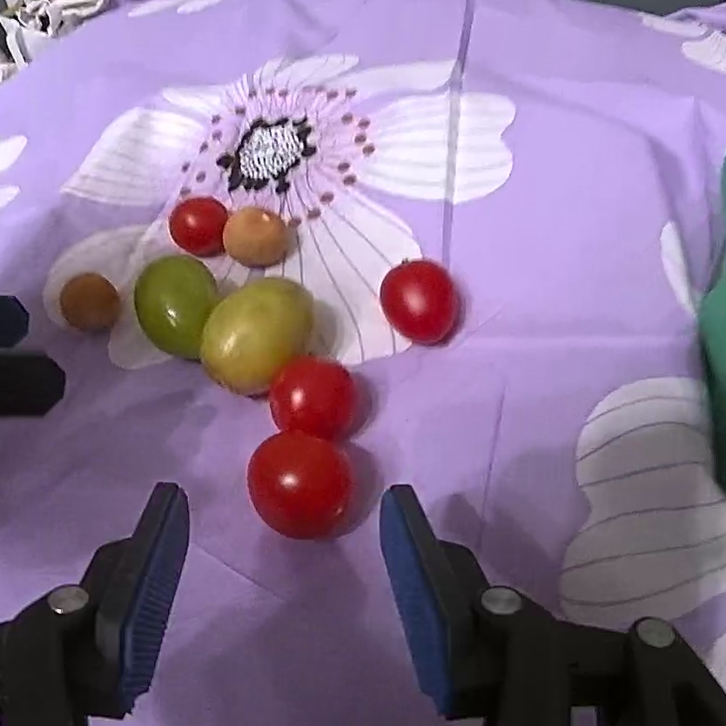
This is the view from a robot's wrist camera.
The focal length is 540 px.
How long is the green fruit at x=259, y=326 from one end to the other?
Answer:
0.043 metres
gripper aperture needed for the red tomato at x=298, y=476?
Answer:
0.028 metres
How wide must the gripper open to fit around the green fruit at x=259, y=326?
Answer:
0.030 metres
